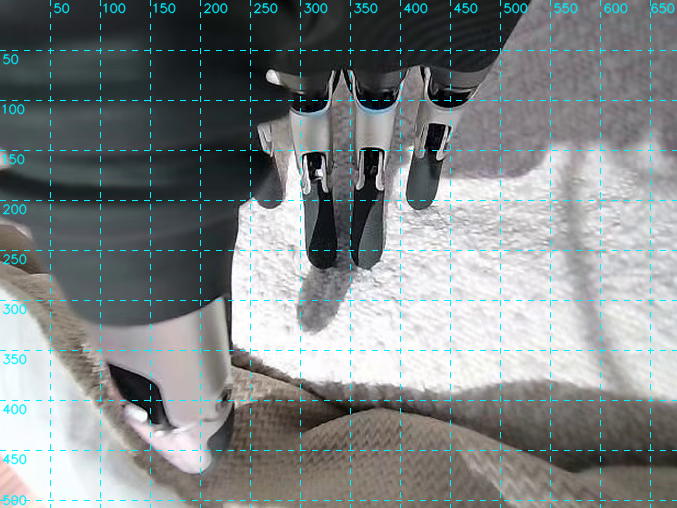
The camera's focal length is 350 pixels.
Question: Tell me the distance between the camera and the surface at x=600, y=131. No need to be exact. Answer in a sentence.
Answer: Its depth is about 16 centimetres.

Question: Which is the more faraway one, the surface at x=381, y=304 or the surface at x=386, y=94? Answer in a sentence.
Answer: The surface at x=381, y=304 is more distant.

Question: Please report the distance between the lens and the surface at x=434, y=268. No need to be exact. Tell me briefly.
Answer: About 16 centimetres.

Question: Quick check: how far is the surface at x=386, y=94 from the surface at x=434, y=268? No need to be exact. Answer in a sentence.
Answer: It's about 8 centimetres.

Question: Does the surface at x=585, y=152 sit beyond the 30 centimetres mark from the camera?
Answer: no

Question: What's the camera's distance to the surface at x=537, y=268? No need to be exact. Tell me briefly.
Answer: About 16 centimetres.

